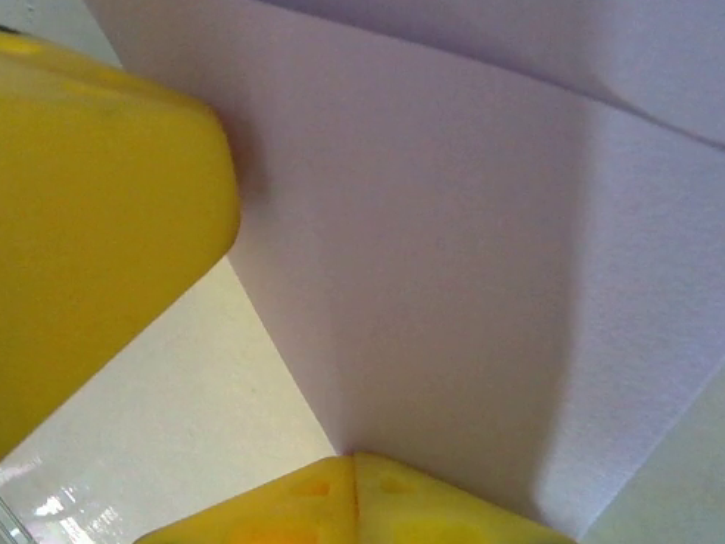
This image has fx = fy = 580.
> What depth does the camera see the point at [423, 205] at? (in mm)
68
> how much further is the point at [237, 335] than the point at [593, 451] from the cam
(in mm)
34
> For this image, is the point at [181, 348] less than 210 millimeters away from the camera?
yes
> Of the point at [142, 513] and the point at [482, 447], which lies nearer to the camera?
point at [482, 447]
